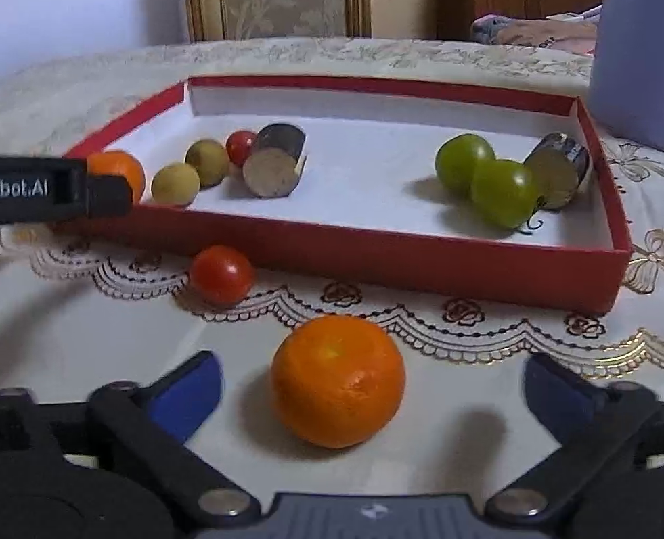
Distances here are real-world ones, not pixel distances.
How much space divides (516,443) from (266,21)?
1025mm

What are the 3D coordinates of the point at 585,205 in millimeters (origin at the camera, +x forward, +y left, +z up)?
(257, -142, 34)

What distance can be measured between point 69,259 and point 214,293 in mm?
109

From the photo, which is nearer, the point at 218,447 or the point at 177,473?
the point at 177,473

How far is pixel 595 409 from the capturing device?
0.280 feet

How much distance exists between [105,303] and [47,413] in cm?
15.7

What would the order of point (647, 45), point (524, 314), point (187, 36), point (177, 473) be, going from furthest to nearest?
point (187, 36)
point (647, 45)
point (524, 314)
point (177, 473)

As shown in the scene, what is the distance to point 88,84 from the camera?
574 mm

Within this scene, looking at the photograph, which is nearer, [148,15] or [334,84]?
[334,84]

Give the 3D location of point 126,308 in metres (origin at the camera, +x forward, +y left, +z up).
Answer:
(0.225, 0.097, -0.019)

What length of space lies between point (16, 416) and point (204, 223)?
15.8 cm

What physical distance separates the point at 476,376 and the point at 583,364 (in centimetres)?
4.4

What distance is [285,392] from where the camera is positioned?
13.1cm

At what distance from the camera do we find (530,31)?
0.994 meters

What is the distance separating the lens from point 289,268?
0.232 meters

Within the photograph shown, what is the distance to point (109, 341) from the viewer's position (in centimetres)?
20.7

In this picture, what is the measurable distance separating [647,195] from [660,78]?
0.117 meters

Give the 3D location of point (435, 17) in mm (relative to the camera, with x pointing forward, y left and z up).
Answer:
(1186, -264, 660)

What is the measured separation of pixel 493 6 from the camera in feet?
3.551

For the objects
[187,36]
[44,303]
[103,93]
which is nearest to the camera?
[44,303]

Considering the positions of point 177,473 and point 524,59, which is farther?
point 524,59

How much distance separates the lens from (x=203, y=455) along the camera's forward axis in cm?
16.0

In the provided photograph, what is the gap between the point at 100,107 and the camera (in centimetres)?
48.3
